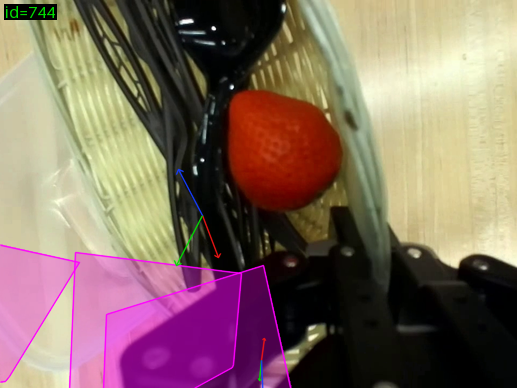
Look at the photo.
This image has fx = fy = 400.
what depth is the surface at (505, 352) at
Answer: It's 0.073 meters away.
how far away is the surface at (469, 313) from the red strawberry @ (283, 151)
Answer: About 0.086 meters, straight-line.
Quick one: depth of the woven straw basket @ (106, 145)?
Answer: Depth: 0.218 meters.
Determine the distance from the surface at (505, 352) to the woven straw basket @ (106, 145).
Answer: Roughly 0.203 meters.
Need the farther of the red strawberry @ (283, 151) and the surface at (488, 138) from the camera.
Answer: The surface at (488, 138) is the farther one.
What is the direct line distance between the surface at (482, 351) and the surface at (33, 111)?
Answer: ~0.390 meters
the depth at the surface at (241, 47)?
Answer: I'd say 0.162 meters.
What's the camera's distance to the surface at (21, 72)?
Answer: Estimated at 0.364 meters.
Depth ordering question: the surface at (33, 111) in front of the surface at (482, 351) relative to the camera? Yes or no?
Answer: No
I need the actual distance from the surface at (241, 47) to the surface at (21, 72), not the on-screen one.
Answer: ~0.288 meters
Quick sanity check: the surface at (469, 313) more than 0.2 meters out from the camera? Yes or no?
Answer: No
